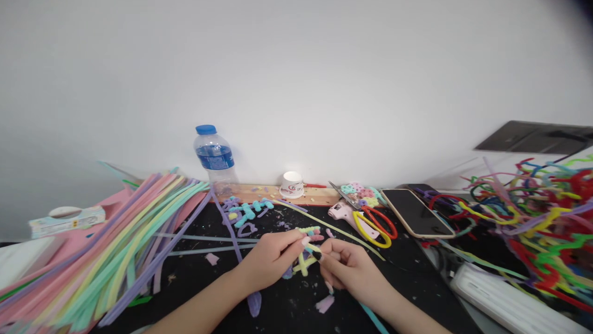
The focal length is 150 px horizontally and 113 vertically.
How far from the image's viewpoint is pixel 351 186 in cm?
43.0

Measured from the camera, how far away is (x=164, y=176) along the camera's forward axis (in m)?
0.355

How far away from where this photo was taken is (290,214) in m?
0.346

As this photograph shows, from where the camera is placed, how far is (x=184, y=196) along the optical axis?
33.2 centimetres

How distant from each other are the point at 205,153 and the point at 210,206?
16.5 centimetres

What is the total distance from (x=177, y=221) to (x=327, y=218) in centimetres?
32.2

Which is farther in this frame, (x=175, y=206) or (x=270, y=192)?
(x=270, y=192)

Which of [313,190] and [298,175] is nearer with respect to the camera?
[298,175]

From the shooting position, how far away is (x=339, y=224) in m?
0.329

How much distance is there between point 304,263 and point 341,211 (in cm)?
16.5

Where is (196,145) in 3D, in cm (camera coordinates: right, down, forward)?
(-18.6, -5.3, 27.4)

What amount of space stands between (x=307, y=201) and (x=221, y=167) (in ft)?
0.773

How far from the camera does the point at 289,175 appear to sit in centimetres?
36.9

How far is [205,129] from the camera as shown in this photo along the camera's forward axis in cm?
26.4

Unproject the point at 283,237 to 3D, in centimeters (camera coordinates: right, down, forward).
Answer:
(-1.8, 13.7, 21.3)

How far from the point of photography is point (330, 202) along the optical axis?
0.393 metres

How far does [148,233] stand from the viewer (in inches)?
9.85

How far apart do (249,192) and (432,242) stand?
0.430m

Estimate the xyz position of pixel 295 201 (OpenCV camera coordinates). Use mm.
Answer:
(-2, 120, 386)

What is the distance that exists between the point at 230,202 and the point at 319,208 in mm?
219
